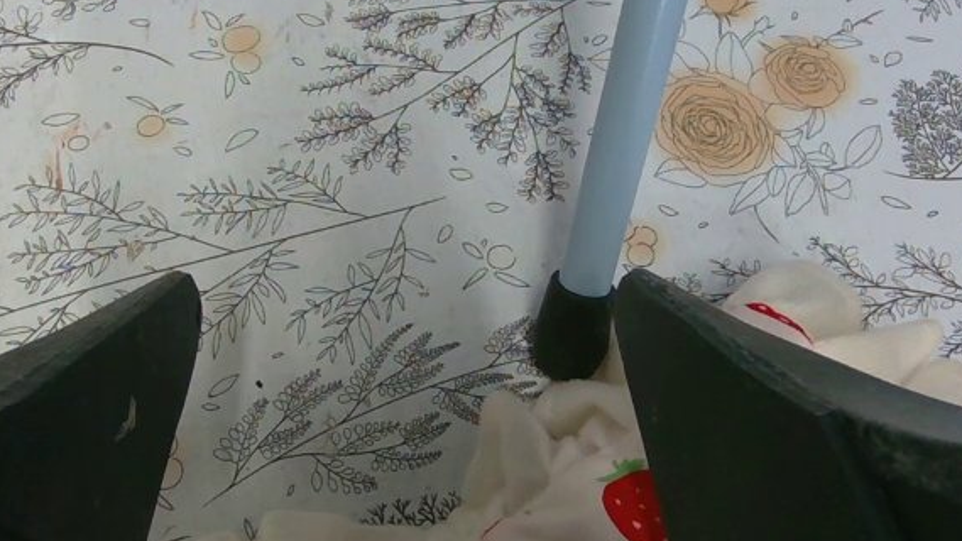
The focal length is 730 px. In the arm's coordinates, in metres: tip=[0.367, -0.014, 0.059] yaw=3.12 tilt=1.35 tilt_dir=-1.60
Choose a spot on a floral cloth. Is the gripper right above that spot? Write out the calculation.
Floral cloth: at (171, 27)
Spot straight below the gripper: (403, 359)
Offset right in the image: about -0.079 m
Offset up in the image: about 0.111 m
Image right, in the arm's axes = (cos(yaw), sin(yaw)) = (cos(3.12), sin(3.12)) = (-1.000, 0.022)
Image up, in the arm's axes = (-sin(yaw), cos(yaw)) = (-0.022, -1.000)
Move = offset right * image right + offset up * image up = -0.079 * (-1.000, 0.022) + 0.111 * (-0.022, -1.000) = (0.077, -0.113) m
New position = tip + move = (0.367, -0.014) + (0.077, -0.113) = (0.444, -0.127) m
Length of the move = sqrt(0.077^2 + (-0.113)^2) = 0.137 m
Lined up (within 0.02 m)? 0.137 >= 0.02, so no
